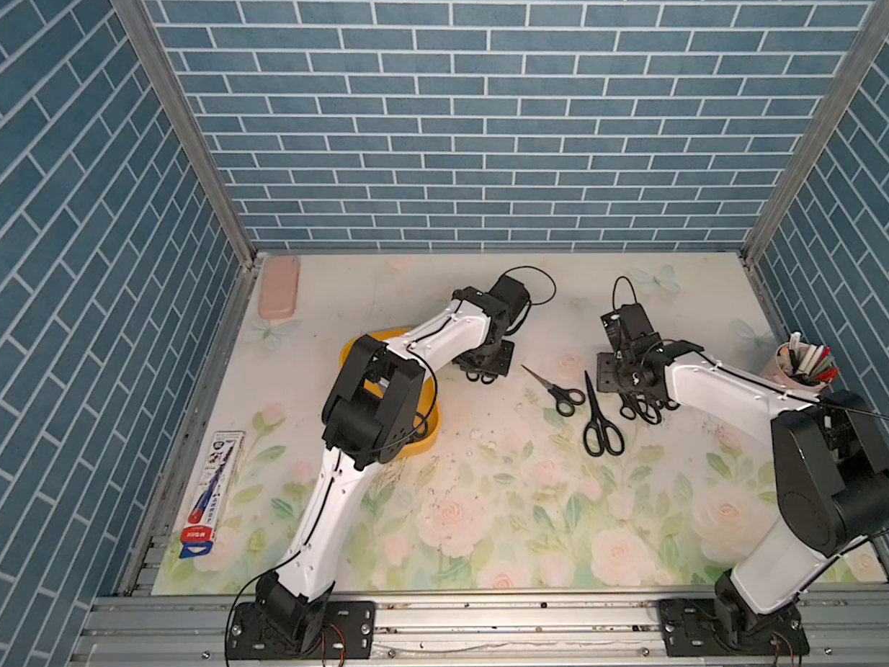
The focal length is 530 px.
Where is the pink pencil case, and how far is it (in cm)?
(278, 288), 113.6 cm
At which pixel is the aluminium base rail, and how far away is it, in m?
(453, 660), 0.735 m
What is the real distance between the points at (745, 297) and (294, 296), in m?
0.990
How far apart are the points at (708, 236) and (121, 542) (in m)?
1.290
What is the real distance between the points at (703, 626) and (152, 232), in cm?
107.0
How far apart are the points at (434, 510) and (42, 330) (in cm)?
60.2
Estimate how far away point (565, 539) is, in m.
0.835
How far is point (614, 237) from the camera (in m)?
1.246
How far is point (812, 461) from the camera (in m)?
0.477
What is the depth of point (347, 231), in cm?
123.1
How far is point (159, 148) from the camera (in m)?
0.940
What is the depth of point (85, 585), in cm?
75.8
